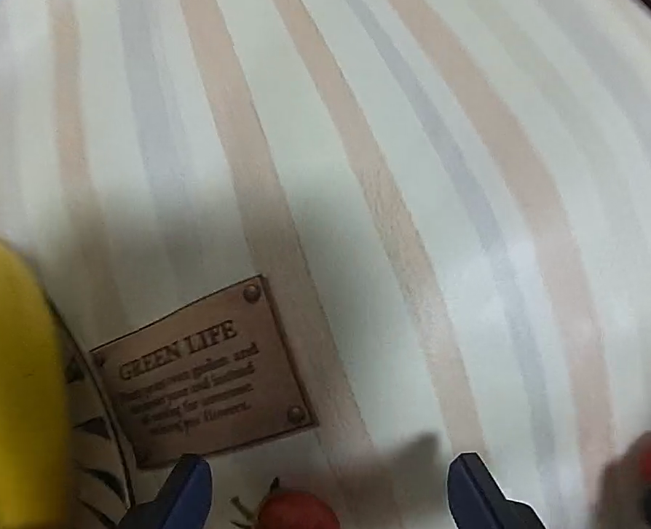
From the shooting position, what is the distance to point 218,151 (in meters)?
0.138

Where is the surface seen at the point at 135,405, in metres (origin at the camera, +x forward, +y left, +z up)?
(0.125, 0.060, -0.042)

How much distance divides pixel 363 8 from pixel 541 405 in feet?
0.497

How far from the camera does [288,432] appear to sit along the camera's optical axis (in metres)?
0.120

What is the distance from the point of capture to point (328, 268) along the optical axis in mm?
124

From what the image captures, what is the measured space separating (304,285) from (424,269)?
33mm

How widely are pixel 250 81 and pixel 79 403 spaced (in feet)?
0.400

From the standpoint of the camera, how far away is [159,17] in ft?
0.510

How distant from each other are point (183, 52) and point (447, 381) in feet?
0.484

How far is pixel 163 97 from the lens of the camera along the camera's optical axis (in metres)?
0.146

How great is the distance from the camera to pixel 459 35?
140 mm

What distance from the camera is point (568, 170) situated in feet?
0.395

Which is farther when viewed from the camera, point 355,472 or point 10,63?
point 10,63

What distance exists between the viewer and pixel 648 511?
0.330 feet

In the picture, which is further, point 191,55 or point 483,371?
point 191,55

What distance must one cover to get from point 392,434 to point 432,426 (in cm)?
1.2

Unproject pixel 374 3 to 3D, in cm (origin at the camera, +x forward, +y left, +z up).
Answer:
(15.1, -1.8, 10.2)

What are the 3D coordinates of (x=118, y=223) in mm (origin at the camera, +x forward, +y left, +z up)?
(135, 67, 15)

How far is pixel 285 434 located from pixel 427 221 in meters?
0.072

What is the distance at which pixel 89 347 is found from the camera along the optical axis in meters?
0.130

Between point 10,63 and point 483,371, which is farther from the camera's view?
point 10,63
